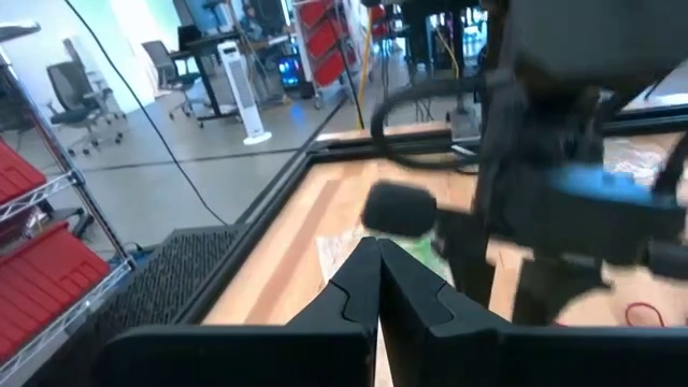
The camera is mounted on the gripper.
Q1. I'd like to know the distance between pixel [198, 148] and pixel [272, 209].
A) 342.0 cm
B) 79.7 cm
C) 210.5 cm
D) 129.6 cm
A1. A

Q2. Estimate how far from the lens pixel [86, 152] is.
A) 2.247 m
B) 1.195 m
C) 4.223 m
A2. C

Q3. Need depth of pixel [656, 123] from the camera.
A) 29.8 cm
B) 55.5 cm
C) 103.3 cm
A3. B

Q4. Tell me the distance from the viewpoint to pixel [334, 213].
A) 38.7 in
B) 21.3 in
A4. B

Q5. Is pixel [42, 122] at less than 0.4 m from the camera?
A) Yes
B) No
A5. B

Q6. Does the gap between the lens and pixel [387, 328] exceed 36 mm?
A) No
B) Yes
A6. B

